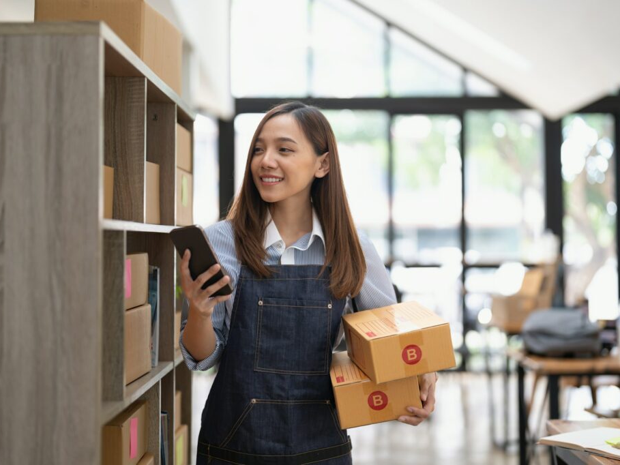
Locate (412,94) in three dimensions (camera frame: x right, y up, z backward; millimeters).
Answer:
(1173, 1573, -7906)

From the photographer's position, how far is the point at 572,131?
25.9ft

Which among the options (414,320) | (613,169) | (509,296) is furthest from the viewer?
(613,169)

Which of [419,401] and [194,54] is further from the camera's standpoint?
[194,54]

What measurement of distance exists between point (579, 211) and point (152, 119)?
22.3 feet

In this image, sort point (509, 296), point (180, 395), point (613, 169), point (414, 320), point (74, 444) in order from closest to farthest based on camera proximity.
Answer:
1. point (74, 444)
2. point (414, 320)
3. point (180, 395)
4. point (509, 296)
5. point (613, 169)

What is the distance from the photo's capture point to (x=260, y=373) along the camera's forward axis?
5.51ft

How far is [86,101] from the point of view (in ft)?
4.07

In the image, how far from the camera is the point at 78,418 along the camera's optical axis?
1242 millimetres

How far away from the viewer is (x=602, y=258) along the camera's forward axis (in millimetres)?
7761

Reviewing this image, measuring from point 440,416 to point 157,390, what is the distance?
4.13 metres

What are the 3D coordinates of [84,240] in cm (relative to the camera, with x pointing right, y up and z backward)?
(-40, -1, -124)

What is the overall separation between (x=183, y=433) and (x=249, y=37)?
654 centimetres

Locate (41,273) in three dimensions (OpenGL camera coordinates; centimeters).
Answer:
(-48, -7, -125)

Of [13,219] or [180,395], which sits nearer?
[13,219]

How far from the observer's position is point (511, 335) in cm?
549

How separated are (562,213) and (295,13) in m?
3.82

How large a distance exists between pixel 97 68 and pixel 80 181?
0.21 m

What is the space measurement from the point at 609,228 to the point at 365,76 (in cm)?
323

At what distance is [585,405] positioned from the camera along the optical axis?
233 inches

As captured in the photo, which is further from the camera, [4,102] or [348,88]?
[348,88]

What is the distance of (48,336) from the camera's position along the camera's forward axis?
4.09 ft

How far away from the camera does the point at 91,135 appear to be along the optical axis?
123 cm
